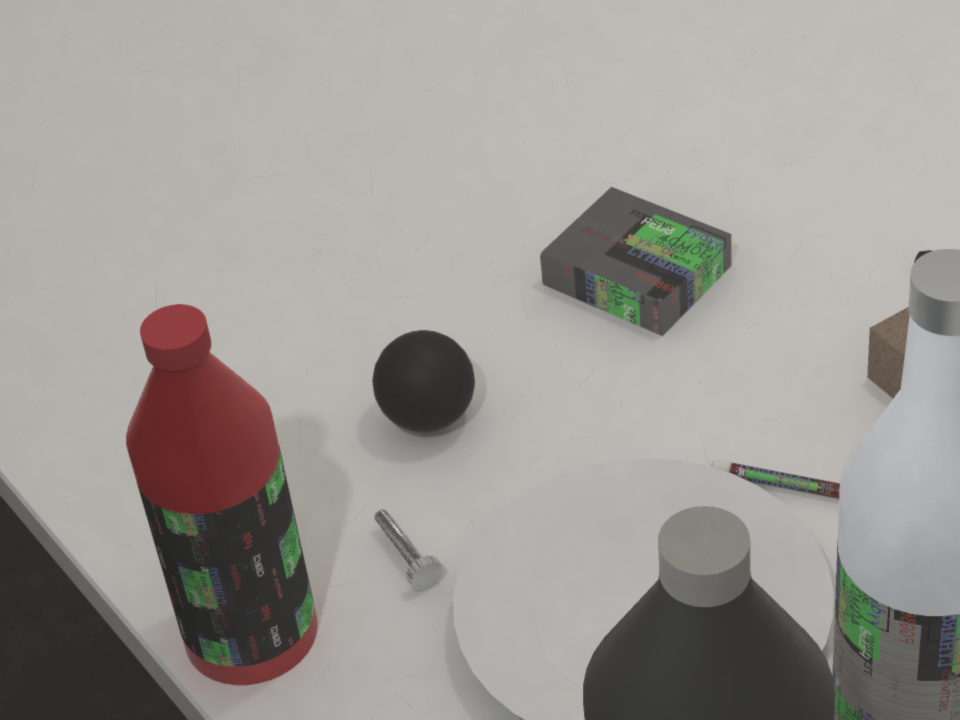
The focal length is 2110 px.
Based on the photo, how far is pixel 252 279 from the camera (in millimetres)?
1286

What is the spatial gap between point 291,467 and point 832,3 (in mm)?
539

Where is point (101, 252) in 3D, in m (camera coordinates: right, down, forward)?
(-0.237, -0.067, 1.319)

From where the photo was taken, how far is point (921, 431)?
0.819 m

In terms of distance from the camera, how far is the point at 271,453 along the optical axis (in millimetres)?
979

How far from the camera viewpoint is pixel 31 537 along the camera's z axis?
230.1cm

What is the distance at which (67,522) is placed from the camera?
3.773 feet

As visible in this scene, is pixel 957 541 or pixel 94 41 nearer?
pixel 957 541

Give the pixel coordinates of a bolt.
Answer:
[419, 565]

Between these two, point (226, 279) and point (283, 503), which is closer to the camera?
point (283, 503)

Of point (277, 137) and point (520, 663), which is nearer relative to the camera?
point (520, 663)

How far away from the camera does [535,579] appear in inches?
42.58

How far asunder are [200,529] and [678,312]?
1.183ft

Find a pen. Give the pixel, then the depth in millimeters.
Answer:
(780,479), 1116 millimeters

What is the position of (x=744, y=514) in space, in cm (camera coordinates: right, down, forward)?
(13.7, 8.0, 109.0)

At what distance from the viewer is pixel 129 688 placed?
2134 mm

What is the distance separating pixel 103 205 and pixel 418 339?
0.305 metres

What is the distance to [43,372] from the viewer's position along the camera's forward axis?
1241 millimetres

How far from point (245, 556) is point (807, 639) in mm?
345
